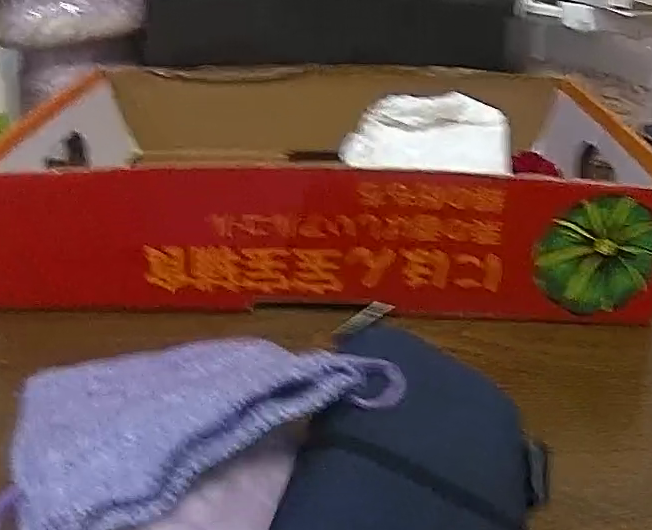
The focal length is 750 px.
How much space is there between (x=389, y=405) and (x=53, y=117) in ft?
1.036

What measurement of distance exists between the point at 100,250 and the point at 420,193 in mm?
140

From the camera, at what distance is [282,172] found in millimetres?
301

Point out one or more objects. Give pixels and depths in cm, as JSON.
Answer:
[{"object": "red cardboard box", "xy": [315, 260], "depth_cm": 32.1}, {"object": "dark blue pouch", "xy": [395, 490], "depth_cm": 15.4}, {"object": "purple drawstring bag", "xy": [155, 440], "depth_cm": 16.8}]

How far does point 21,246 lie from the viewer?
0.320m

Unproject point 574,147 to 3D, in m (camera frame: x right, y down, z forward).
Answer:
(0.158, -0.079, 0.460)

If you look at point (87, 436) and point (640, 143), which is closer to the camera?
point (87, 436)

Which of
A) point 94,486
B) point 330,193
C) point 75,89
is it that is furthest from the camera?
point 75,89

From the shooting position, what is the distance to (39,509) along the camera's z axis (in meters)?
0.162

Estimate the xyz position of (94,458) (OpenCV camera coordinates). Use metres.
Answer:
(-0.056, 0.046, 0.171)

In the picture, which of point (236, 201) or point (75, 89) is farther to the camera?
point (75, 89)

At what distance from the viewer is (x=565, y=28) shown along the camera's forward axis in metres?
0.496

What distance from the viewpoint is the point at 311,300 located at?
334 mm

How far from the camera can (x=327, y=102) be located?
1.689 ft

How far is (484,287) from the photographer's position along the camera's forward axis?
1.065 ft

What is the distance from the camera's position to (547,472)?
0.240 m

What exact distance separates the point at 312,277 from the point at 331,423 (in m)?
0.158

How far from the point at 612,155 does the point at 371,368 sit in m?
0.276
